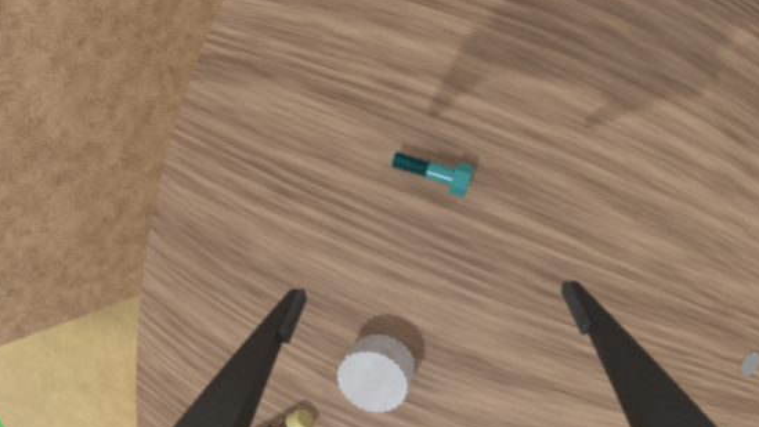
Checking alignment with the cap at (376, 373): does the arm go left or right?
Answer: Left
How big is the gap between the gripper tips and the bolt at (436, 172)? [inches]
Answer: 3.9 inches
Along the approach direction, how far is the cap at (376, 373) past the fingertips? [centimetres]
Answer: 5.5 centimetres
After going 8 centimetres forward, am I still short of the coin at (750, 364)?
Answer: No
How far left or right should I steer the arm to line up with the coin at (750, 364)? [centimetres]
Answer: 23.5 centimetres right
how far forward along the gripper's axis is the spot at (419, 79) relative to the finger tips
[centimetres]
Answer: 13.0 centimetres
